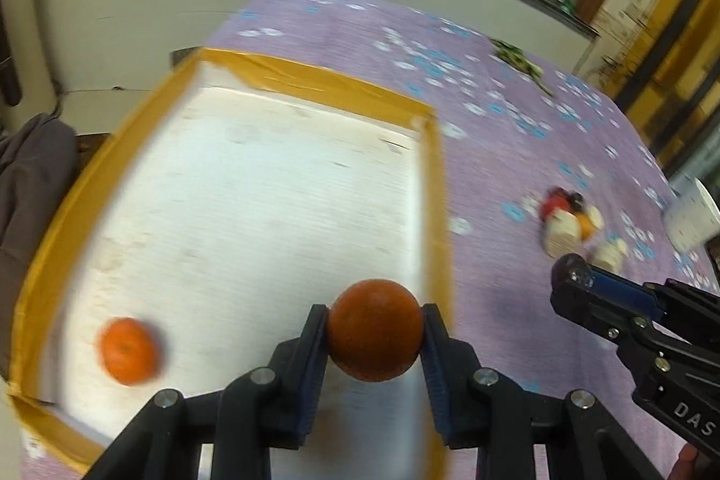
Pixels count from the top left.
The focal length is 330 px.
- Of the two, the yellow-rimmed white tray and the orange at (376,319), which one is farther back?
a) the yellow-rimmed white tray b) the orange
- a)
- What's the actual width across the orange at (376,319)?
a) 2 cm b) 3 cm
- b)
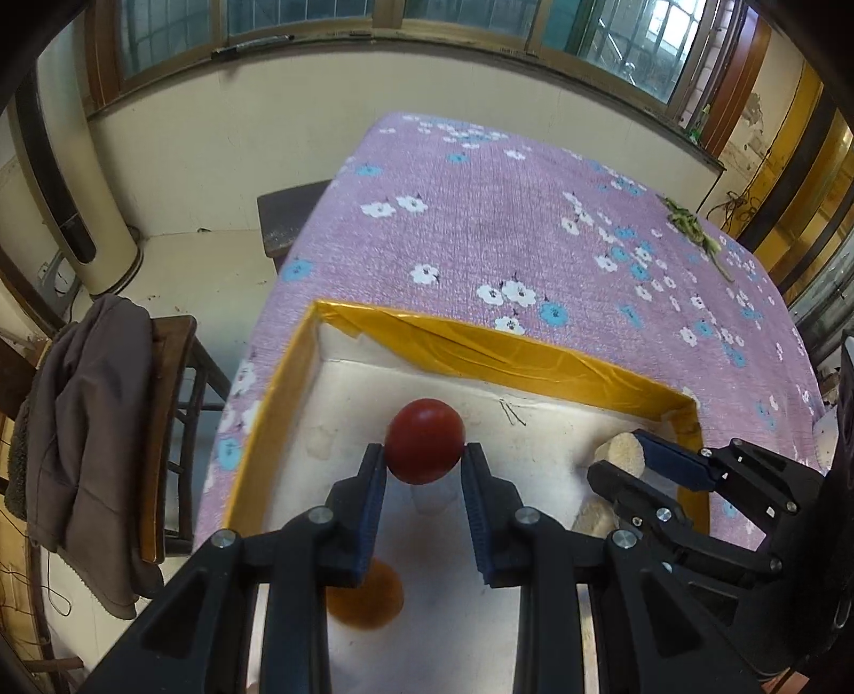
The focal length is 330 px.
- What's the actual width across the red fruit, in cm? A rough figure will do.
- 3 cm
